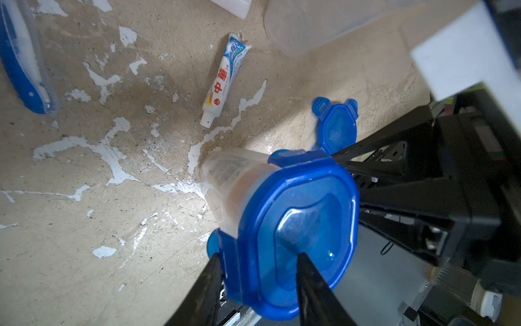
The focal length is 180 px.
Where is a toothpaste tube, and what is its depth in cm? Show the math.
Location: (236, 50)
Edge pixels: (207, 127), (239, 41)
Size in pixels = sqrt((239 - 207)^2 + (127 - 41)^2) = 92 px
True size ≈ 9.2 cm
Distance from the camera = focal length * true size / size in pixels = 180 * 9.2 / 92 = 18.0 cm
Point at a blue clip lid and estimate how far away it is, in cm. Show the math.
Location: (301, 212)
Edge pixels: (241, 302), (342, 167)
Size in pixels = sqrt((342 - 241)^2 + (302 - 167)^2) = 169 px
True size ≈ 8.1 cm
Distance from the camera = focal length * true size / size in pixels = 180 * 8.1 / 169 = 8.6 cm
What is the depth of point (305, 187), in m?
0.090
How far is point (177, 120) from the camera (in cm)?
19.2
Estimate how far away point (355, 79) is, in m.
0.308
